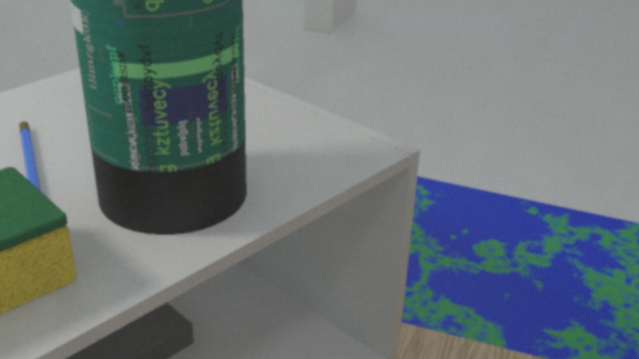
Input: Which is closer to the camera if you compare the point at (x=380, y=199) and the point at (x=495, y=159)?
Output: the point at (x=380, y=199)
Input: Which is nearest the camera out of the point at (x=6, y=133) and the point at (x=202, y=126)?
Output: the point at (x=202, y=126)
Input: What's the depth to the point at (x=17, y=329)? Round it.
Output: 13 inches
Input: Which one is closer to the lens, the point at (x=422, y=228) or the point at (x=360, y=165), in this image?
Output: the point at (x=360, y=165)
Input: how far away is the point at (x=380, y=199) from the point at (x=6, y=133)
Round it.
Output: 10 inches
